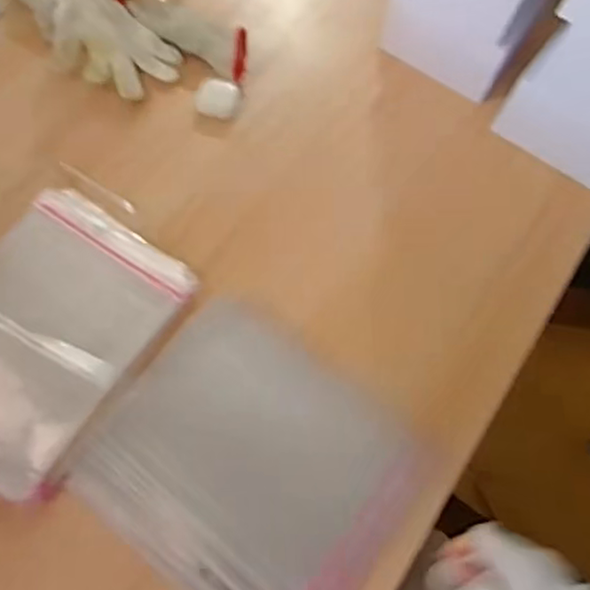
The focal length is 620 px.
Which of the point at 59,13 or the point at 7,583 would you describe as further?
the point at 59,13

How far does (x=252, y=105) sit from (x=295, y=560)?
1.606ft

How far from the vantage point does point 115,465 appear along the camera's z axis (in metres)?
0.558

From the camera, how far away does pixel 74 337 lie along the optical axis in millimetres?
575

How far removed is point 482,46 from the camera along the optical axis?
70.7 cm

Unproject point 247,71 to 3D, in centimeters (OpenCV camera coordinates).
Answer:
(-6.3, -28.1, 73.9)

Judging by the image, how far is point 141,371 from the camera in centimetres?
58.2

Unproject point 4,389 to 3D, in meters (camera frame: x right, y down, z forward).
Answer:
(-0.263, 0.082, 0.543)

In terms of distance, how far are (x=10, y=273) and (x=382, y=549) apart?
419 mm

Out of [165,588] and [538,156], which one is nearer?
[165,588]

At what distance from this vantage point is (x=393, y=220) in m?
0.679

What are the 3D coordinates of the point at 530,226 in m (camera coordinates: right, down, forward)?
(0.249, -0.080, 0.699)

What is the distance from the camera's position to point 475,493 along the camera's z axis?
45.15 inches

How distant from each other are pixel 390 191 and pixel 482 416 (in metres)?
0.251

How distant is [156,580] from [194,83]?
0.531m

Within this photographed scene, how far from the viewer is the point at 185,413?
1.909ft

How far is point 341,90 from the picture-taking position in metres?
0.744

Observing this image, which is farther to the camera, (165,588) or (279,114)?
(279,114)

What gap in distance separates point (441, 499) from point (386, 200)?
303mm

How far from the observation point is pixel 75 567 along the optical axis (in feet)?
1.734

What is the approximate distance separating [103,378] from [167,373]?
0.059 meters
